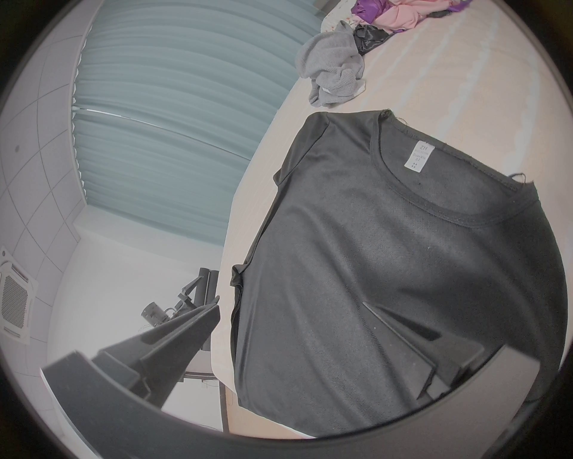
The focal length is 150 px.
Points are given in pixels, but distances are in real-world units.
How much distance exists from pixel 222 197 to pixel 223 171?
377mm

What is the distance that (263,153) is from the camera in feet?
2.715

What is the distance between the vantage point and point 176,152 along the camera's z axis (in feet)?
4.384

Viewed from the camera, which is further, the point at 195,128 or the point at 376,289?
the point at 195,128

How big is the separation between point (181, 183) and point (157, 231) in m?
1.098

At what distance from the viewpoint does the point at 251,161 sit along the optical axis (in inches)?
46.63

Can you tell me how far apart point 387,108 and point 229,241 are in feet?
3.010

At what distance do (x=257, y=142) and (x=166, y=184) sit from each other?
1.246 meters

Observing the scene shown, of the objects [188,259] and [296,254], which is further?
[188,259]

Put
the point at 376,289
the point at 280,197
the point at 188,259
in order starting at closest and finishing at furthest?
the point at 376,289 < the point at 280,197 < the point at 188,259

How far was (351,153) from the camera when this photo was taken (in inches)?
7.65

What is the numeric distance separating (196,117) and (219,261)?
6.903 ft

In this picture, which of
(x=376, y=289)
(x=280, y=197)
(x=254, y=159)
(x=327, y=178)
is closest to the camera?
(x=376, y=289)

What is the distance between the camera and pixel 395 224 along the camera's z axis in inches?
4.89

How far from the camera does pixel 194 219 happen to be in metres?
2.072

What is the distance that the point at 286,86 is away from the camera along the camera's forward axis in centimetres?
104.3

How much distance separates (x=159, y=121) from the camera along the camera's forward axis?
105.1 cm

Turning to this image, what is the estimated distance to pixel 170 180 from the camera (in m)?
1.555

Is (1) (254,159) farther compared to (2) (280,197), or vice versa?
(1) (254,159)

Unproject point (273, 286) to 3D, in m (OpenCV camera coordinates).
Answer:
(-0.024, 0.109, 0.284)

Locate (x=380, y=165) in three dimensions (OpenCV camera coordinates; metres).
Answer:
(0.106, -0.072, 0.150)

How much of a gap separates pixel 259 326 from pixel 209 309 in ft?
0.858

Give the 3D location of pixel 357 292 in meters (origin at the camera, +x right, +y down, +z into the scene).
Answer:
(0.070, 0.061, 0.137)
